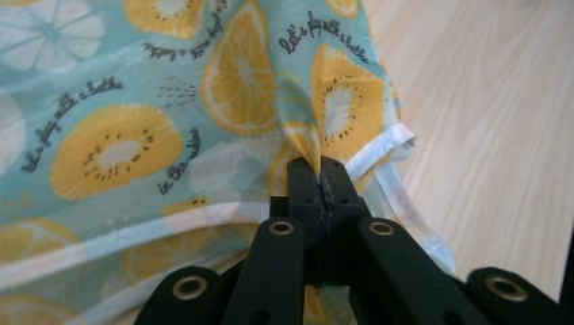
[request] What is the depth value of the fruit-print cloth at (203, 115)? No need to be exact.
[reply] About 14 centimetres
[request] What is the depth value of pixel (486, 232)? No need to be exact.
[reply] About 14 centimetres
[request] What is the depth value of pixel (458, 255)? No need to be exact.
[reply] About 14 centimetres
